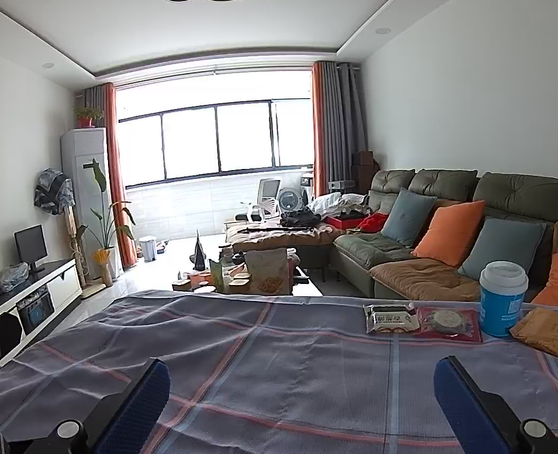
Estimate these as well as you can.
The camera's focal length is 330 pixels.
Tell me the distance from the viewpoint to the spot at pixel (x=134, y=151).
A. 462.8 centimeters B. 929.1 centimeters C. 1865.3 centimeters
A. 462.8 centimeters
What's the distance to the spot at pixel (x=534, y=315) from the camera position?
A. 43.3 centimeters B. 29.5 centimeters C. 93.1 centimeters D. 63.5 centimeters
B. 29.5 centimeters
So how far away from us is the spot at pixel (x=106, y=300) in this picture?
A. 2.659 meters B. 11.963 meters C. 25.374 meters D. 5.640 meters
A. 2.659 meters
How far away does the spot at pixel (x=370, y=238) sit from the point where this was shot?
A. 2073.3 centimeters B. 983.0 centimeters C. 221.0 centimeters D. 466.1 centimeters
C. 221.0 centimeters
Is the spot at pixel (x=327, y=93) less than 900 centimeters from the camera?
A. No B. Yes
B. Yes
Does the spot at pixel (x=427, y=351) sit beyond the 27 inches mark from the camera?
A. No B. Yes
A. No
